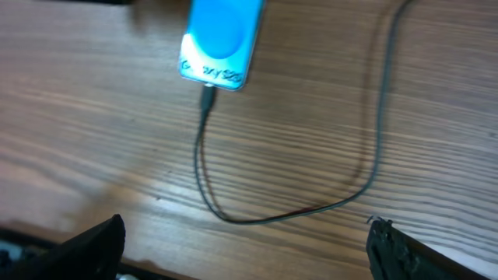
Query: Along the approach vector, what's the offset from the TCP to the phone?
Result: Approximately 7.5 in.
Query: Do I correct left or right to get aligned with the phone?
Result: Left.
